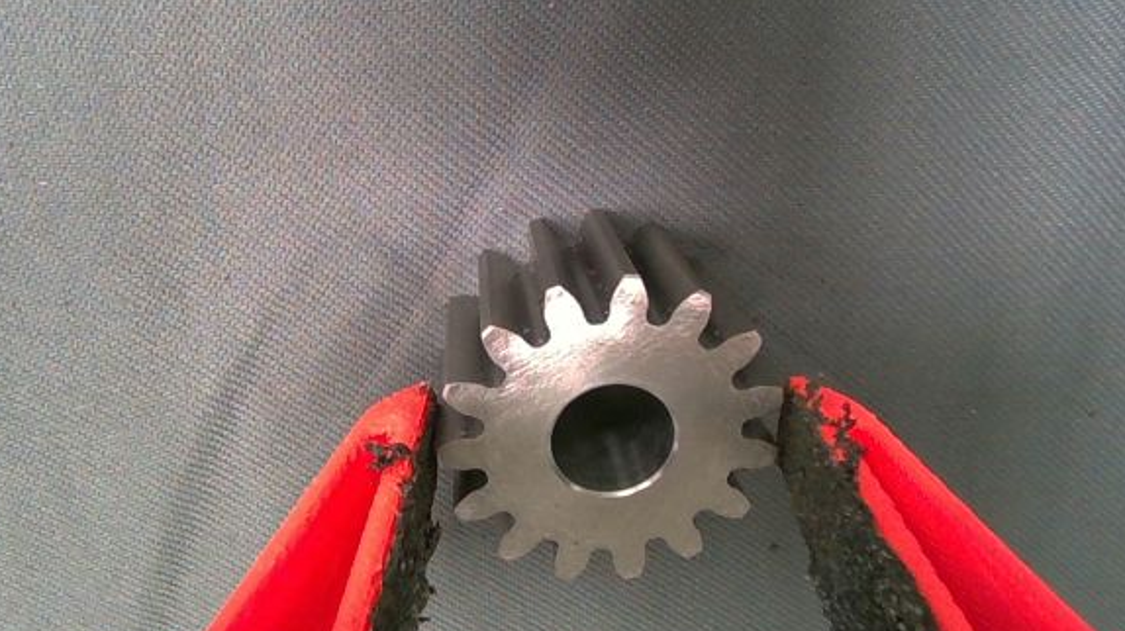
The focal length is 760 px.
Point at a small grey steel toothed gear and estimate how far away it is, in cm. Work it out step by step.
Pixel: (610, 432)
Edges: (445, 387), (776, 407)
Size in pixels = √((776 − 445)² + (407 − 387)²) = 332 px
Actual size ≈ 3.8 cm
Depth = focal length × actual size / size in pixels = 760 × 3.8 / 332 = 8.7 cm
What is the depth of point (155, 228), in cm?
10.1
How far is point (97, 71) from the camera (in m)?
0.093
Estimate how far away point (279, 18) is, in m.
0.095
